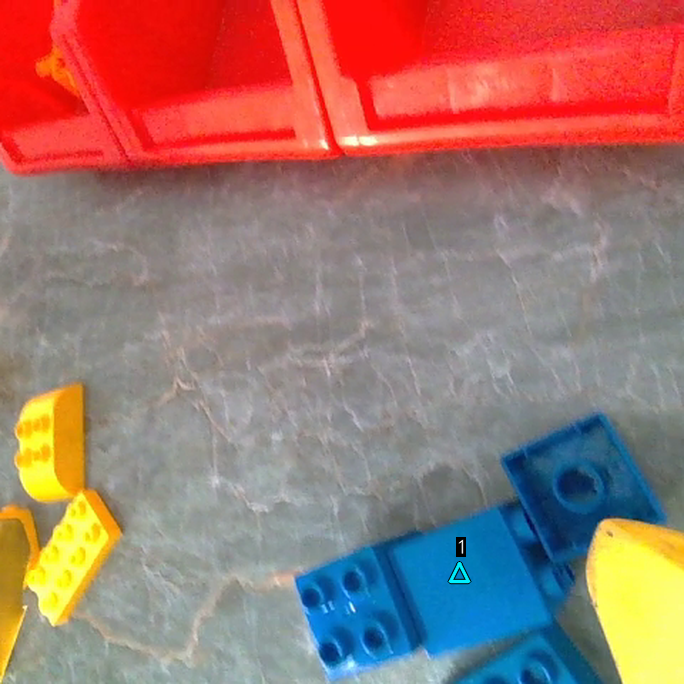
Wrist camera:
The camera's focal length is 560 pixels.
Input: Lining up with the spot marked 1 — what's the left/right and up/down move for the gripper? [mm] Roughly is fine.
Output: right: 43 mm, down: 58 mm
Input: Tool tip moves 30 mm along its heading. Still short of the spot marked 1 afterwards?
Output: yes
